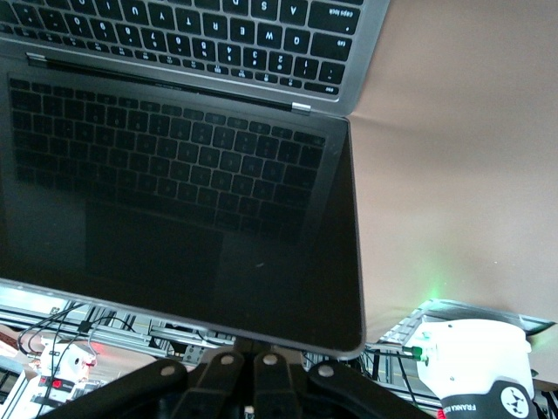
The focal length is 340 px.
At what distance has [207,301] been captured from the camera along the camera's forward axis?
149 mm

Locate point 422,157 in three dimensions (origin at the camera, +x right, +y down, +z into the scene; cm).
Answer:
(12.8, -4.8, 30.4)

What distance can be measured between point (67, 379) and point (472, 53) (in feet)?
5.248

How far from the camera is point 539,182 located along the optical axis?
306mm

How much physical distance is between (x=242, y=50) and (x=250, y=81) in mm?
25

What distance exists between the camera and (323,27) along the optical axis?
0.726 ft

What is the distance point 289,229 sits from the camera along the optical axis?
18.6 cm

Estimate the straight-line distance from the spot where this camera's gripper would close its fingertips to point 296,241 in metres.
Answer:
0.050

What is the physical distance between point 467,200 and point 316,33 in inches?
8.90

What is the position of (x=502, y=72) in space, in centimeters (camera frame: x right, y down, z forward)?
(15.5, -9.7, 23.3)

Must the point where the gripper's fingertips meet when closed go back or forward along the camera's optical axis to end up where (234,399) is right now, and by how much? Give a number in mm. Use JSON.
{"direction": "back", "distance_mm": 58}

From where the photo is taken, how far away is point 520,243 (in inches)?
14.85

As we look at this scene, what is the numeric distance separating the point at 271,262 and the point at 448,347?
1.579 ft

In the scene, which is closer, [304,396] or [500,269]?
[304,396]

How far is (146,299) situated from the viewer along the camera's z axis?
0.480ft

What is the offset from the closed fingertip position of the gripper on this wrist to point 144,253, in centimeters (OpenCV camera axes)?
(-5.6, -3.9, 0.0)

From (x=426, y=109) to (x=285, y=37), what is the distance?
0.406 feet

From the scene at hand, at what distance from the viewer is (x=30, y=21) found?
250 millimetres

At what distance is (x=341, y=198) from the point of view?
0.206 metres

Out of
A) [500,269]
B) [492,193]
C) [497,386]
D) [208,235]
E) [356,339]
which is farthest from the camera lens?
[497,386]

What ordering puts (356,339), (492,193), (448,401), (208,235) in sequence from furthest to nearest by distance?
(448,401) > (492,193) > (208,235) > (356,339)

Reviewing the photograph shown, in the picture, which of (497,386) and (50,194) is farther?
(497,386)

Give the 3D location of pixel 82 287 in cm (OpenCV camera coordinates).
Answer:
(-8.7, 3.4, 14.7)

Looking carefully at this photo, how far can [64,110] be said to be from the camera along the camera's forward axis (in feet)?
0.781

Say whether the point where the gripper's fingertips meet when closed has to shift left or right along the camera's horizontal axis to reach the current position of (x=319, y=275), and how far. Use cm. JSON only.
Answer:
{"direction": "right", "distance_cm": 2.9}

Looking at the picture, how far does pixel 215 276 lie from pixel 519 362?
21.58 inches
